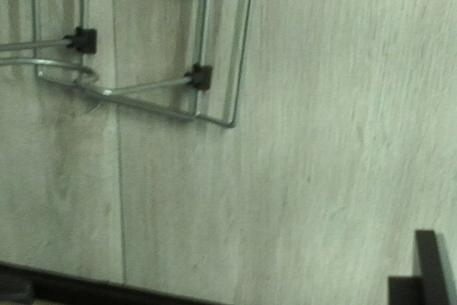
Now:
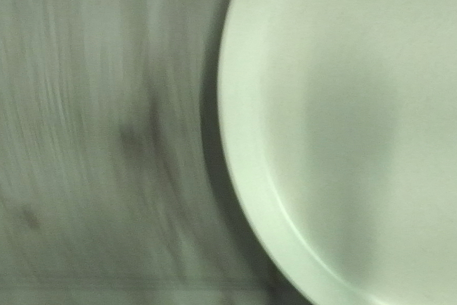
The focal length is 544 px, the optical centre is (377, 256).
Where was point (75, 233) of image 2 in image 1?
out of view
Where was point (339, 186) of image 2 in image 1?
out of view
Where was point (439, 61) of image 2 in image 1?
out of view
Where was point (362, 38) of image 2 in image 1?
out of view
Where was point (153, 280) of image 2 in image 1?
out of view
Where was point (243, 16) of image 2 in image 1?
out of view
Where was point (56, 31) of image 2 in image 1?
out of view
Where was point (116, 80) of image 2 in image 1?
out of view
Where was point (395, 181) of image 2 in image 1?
out of view
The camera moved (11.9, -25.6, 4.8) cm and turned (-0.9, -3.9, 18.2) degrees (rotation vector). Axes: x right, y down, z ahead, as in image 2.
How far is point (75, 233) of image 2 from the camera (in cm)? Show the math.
Same point in image 1: out of view, so can't triangulate
Depth by eye: about 28.0 cm
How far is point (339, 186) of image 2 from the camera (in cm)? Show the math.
Same point in image 1: out of view, so can't triangulate
Depth by eye: about 25.8 cm
